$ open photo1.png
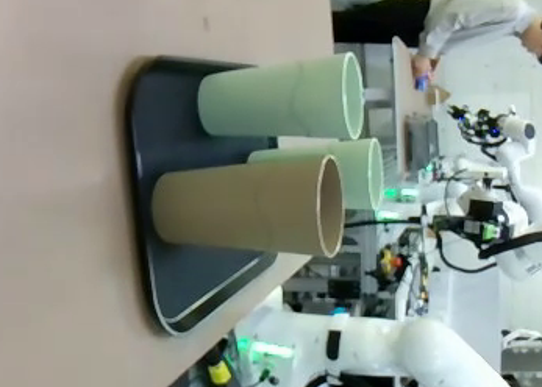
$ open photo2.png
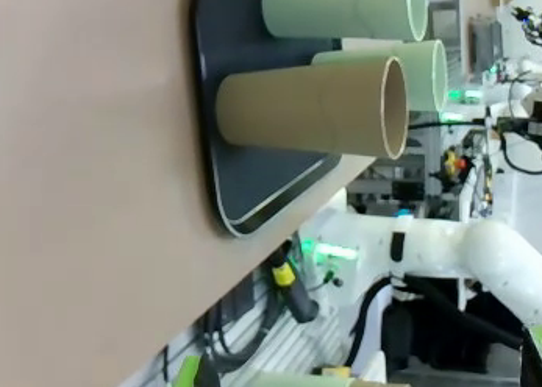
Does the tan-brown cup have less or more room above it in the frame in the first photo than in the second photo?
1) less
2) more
2) more

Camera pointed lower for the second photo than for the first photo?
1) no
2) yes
2) yes

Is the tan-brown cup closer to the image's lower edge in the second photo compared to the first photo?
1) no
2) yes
1) no

